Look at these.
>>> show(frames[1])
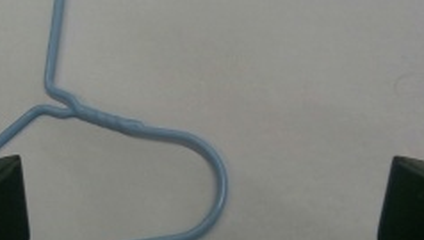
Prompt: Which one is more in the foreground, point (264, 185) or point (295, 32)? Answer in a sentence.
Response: Measured from the camera, the closer of point (264, 185) and point (295, 32) is point (264, 185).

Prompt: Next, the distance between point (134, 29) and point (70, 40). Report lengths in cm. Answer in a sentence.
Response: The Euclidean distance from point (134, 29) to point (70, 40) measures 3.5 cm.

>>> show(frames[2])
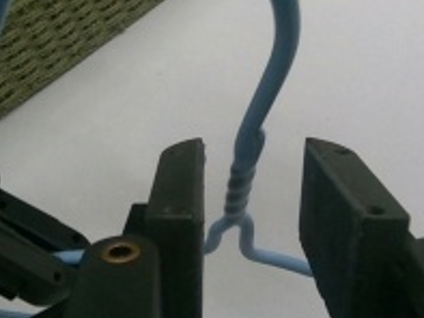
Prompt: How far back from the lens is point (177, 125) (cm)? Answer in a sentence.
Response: The distance between the lens and point (177, 125) is 35.2 cm.

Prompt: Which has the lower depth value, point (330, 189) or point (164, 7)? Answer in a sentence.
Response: When point (330, 189) and point (164, 7) are compared by distance to the camera, the closer is point (330, 189).

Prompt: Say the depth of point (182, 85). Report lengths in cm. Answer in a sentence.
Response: From the viewpoint of this photo, point (182, 85) is 37.8 cm away.

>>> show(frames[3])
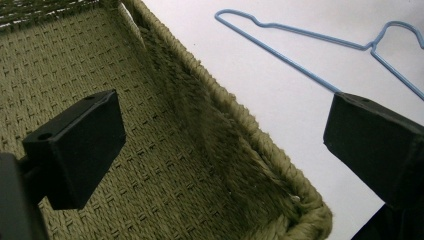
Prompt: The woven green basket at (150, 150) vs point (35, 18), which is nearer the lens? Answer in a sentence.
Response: Comparing the woven green basket at (150, 150) and point (35, 18), the smaller distance from the camera belongs to the woven green basket at (150, 150).

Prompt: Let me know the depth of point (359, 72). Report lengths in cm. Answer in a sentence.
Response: From where the picture was taken, point (359, 72) is about 27.4 cm away.

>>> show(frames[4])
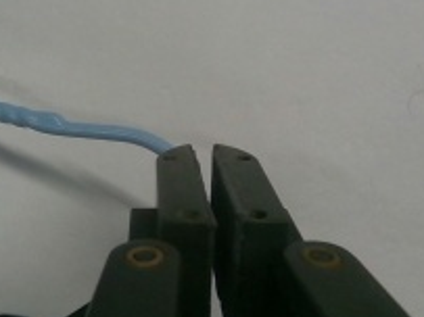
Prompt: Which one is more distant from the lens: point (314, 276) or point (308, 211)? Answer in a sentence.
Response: Checking point (314, 276) against point (308, 211), the farther from the camera turns out to be point (308, 211).

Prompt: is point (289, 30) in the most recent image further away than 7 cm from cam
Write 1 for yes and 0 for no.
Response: 1

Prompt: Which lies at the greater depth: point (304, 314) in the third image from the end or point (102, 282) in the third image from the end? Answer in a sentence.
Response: Comparing point (102, 282) in the third image from the end and point (304, 314) in the third image from the end, the more distant object is point (304, 314) in the third image from the end.

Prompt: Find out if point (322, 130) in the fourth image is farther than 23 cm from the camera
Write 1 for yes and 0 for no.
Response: 0

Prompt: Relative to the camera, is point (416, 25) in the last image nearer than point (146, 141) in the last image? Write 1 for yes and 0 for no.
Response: 0

